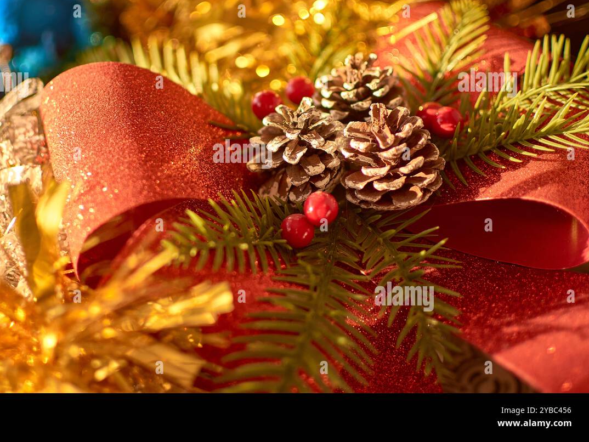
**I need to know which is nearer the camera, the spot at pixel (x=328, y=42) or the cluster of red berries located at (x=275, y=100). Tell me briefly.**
Should be the cluster of red berries located at (x=275, y=100).

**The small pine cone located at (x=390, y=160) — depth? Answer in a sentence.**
Its depth is about 7.8 in.

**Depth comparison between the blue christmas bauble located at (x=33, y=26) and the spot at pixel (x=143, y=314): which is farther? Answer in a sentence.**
The farther one is the blue christmas bauble located at (x=33, y=26).

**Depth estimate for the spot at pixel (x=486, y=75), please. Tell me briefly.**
About 9.5 in.

